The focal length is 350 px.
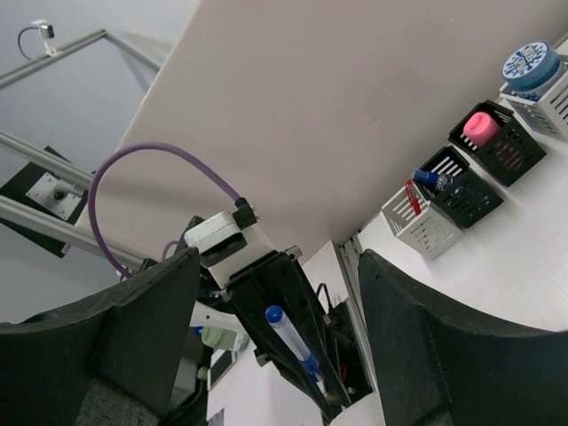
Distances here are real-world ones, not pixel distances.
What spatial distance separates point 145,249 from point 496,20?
2.934 feet

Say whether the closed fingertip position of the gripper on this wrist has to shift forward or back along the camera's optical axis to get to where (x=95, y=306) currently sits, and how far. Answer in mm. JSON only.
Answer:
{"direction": "back", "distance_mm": 66}

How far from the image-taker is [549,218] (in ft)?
1.635

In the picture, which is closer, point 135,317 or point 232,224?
point 135,317

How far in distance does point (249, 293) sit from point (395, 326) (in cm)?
20.7

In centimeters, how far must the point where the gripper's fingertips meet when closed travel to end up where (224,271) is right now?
16.7

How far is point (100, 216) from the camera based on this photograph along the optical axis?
793 millimetres

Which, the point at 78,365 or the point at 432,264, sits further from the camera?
the point at 432,264

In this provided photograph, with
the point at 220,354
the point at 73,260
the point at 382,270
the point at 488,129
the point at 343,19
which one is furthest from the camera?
the point at 73,260

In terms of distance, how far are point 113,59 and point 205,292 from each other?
1763mm

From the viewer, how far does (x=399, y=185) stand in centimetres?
82.2

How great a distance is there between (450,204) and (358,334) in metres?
0.304

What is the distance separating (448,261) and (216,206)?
498 millimetres

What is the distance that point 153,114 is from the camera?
675mm

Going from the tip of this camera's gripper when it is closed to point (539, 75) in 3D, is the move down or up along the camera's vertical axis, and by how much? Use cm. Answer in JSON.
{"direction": "up", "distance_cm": 20.4}

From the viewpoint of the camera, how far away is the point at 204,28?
0.600 meters

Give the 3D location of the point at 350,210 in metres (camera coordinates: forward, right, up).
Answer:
(0.852, 0.142, 0.000)

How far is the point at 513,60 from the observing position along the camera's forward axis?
505 millimetres

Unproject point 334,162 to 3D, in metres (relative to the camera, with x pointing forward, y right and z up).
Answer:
(0.774, 0.094, 0.106)

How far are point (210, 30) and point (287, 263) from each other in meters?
0.491

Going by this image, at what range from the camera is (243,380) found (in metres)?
0.927

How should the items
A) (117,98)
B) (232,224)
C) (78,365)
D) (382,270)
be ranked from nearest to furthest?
(78,365) → (382,270) → (232,224) → (117,98)

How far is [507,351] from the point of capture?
0.149 feet

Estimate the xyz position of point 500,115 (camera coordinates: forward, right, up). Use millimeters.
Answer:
(560, 338, 154)

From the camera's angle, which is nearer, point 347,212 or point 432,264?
point 432,264

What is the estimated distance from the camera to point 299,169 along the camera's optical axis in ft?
2.544

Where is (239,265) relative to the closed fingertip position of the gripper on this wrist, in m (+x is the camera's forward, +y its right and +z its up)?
(0.158, -0.040, -0.030)
